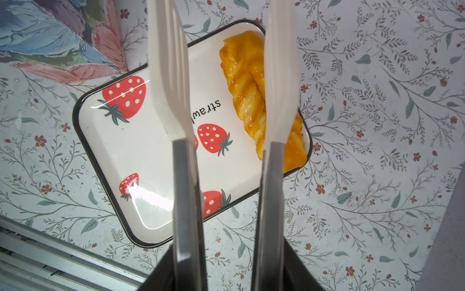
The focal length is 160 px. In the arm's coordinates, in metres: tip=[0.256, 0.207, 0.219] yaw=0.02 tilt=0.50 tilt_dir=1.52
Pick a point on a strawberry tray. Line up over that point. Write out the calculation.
Strawberry tray: pixel (151, 156)
Spot straight below the gripper: (225, 175)
Error right in the image: about -0.130 m
Error up in the image: about 0.034 m
Image right, in the arm's axes = (cos(yaw), sin(yaw)) = (cos(0.02), sin(0.02)) = (1.000, 0.020)
Image up, in the arm's axes = (-sin(yaw), cos(yaw)) = (-0.020, 1.000)
Move = error right * image right + error up * image up = -0.130 * (1.000, 0.020) + 0.034 * (-0.020, 1.000) = (-0.131, 0.031) m
Target = tip + move = (0.256, 0.207) + (-0.131, 0.031) = (0.125, 0.238) m
Length of the move = sqrt((-0.131)^2 + 0.031^2) = 0.135 m
Already lined up (within 0.02 m)? 0.135 >= 0.02, so no
